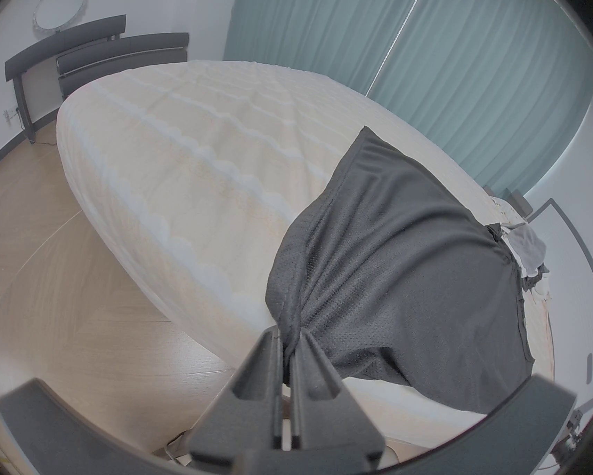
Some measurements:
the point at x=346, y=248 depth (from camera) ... 13.3 centimetres
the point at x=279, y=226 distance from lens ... 13.0 centimetres
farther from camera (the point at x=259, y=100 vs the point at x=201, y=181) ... the point at x=259, y=100
